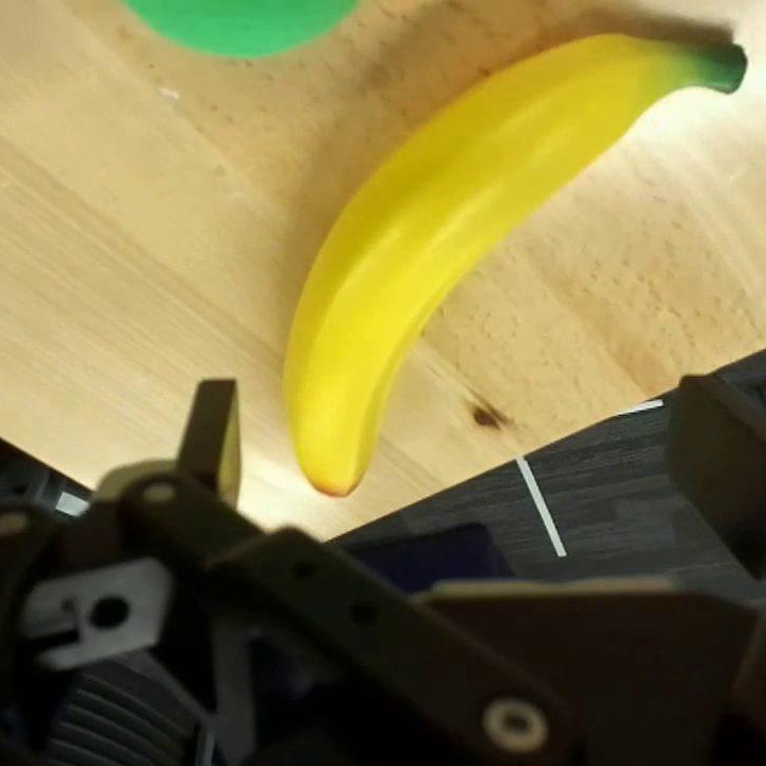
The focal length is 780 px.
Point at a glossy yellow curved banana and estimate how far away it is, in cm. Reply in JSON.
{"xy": [415, 234], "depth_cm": 19.0}
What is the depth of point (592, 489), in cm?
146.2
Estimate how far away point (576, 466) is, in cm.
142.3
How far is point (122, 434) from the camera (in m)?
0.30
